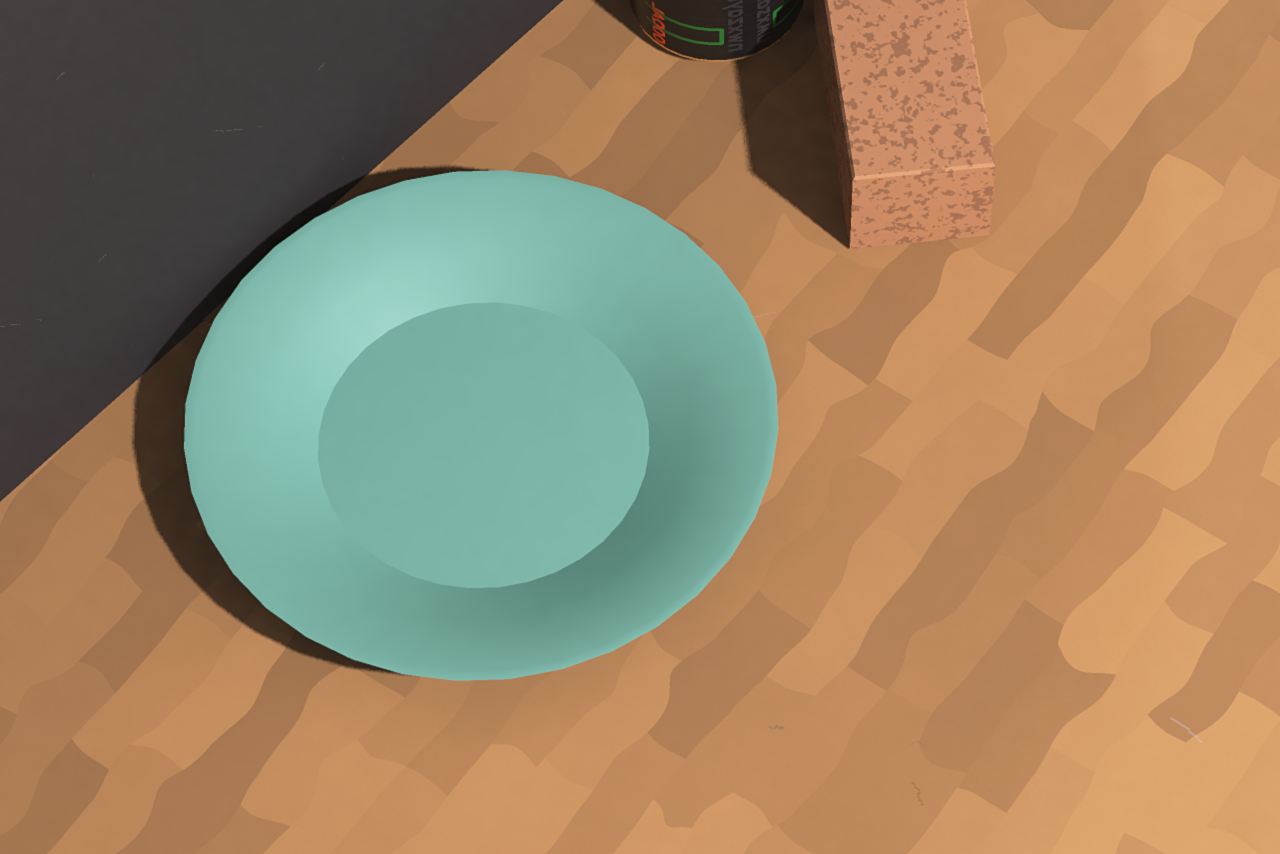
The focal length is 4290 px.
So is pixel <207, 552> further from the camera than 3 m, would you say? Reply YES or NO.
NO
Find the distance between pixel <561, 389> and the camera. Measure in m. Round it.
1.2
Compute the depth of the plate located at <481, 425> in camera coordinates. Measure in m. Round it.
1.2
